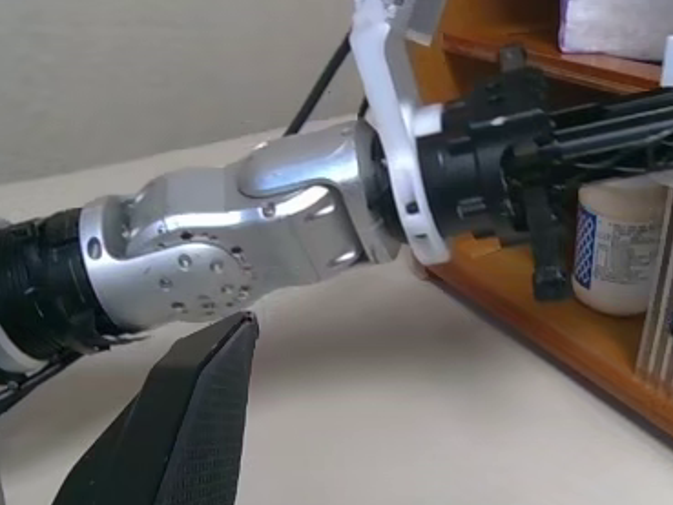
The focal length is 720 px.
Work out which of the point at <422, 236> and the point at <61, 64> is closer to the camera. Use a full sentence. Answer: Of the point at <422, 236> and the point at <61, 64>, the shallower in depth is the point at <422, 236>.
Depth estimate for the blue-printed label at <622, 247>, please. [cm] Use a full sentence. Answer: The distance from the camera to the blue-printed label at <622, 247> comes out to 33.9 cm.
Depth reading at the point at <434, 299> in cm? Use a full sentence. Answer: In this image, the depth of the point at <434, 299> is roughly 47.6 cm.
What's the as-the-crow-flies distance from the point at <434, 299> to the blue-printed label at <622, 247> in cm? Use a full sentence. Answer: From the point at <434, 299> to the blue-printed label at <622, 247> it is 16.0 cm.
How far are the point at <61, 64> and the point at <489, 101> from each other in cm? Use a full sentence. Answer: As the crow flies, the point at <61, 64> to the point at <489, 101> is 88.8 cm.
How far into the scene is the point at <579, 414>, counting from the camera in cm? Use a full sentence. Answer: Judging by eye, the point at <579, 414> is 36.6 cm from the camera.
